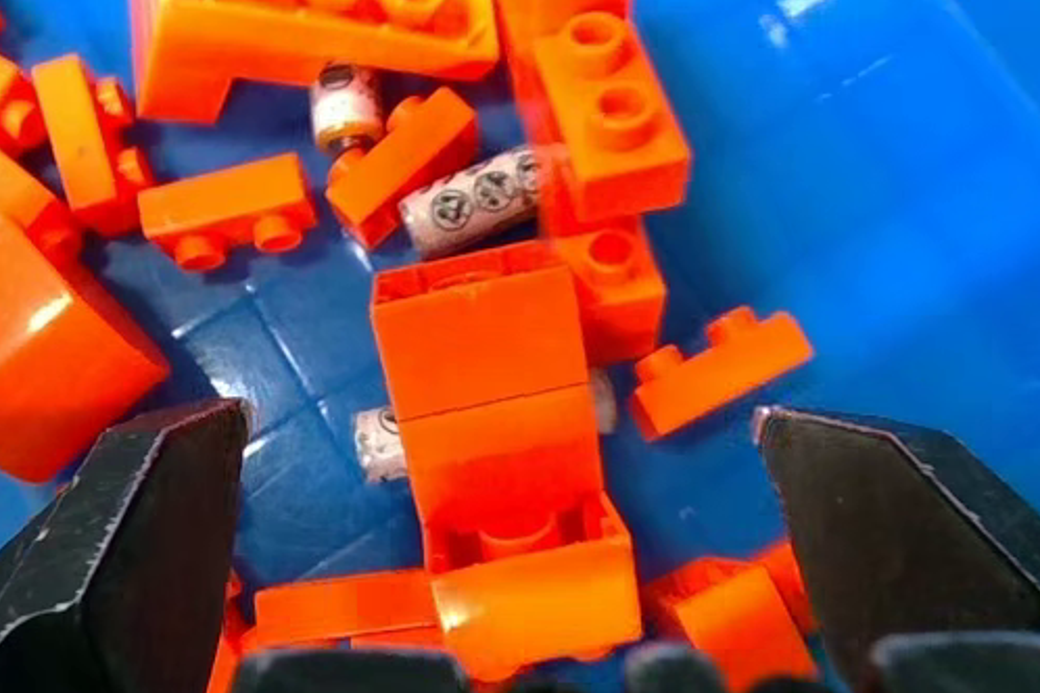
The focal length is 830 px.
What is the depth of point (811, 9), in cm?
16.5
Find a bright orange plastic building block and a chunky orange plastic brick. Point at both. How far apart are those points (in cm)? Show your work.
Bright orange plastic building block: at (752, 351), depth ≈ 13.9 cm
Chunky orange plastic brick: at (88, 113), depth ≈ 14.4 cm
Gap across the image ≈ 12.2 cm
Depth gap = 14.4 - 13.9 = 0.5 cm
Straight-line distance = √(gap across the image² + depth gap²) = √(12.2² + 0.5²) = 12.2 cm
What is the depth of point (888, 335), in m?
0.151
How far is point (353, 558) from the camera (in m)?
0.147
